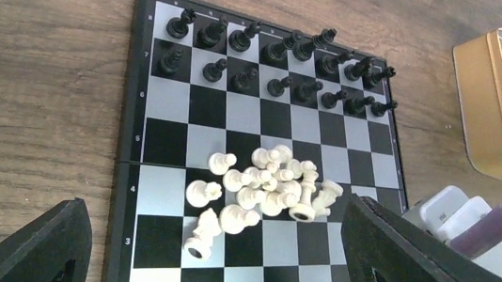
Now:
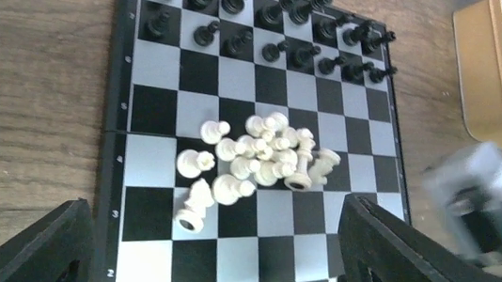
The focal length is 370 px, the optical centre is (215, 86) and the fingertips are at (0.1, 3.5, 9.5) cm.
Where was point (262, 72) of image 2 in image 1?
[267, 106]
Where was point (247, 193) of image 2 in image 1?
[252, 223]
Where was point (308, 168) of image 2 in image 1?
[312, 199]
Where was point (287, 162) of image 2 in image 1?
[291, 193]
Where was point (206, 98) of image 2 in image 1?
[214, 131]
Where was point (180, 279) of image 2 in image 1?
out of view
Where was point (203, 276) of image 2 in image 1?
out of view
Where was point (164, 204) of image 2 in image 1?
[174, 232]
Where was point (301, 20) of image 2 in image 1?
[304, 57]
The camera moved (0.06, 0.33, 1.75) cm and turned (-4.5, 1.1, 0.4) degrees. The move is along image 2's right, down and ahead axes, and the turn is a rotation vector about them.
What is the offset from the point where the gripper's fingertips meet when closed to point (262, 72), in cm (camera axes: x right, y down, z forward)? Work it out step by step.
Same point in image 1: (267, 106)
Lens distortion: small
Corrected for the turn = (267, 106) rotated by (4.5, -1.1, -0.4) degrees = (260, 77)
Shift in y = 77 - 72 = 5 px, too small to triangulate
Depth by eye ≈ 29.3 cm
Right of the camera = (x - centre x) * depth / focal length = (262 - 215) * 29.3 / 370 = 3.7 cm
Down from the camera = (y - centre y) * depth / focal length = (72 - 86) * 29.3 / 370 = -1.1 cm
Offset = (right, down, depth) - fingertips = (3.7, -1.1, 29.3) - (0.1, 3.5, 9.5) = (3.6, -4.6, 19.8) cm
Would closing now pinch that exact spot? no
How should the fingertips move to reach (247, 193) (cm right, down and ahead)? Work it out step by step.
Same point in image 1: (252, 223)
Lens distortion: small
Corrected for the turn = (252, 223) rotated by (4.5, -1.1, -0.4) degrees = (245, 190)
Shift in y = 190 - 193 = -3 px, too small to triangulate
Depth by eye ≈ 24.6 cm
Right of the camera = (x - centre x) * depth / focal length = (247 - 215) * 24.6 / 370 = 2.1 cm
Down from the camera = (y - centre y) * depth / focal length = (193 - 86) * 24.6 / 370 = 7.1 cm
Offset = (right, down, depth) - fingertips = (2.1, 7.1, 24.6) - (0.1, 3.5, 9.5) = (2.0, 3.6, 15.1) cm
Would closing now pinch that exact spot? no
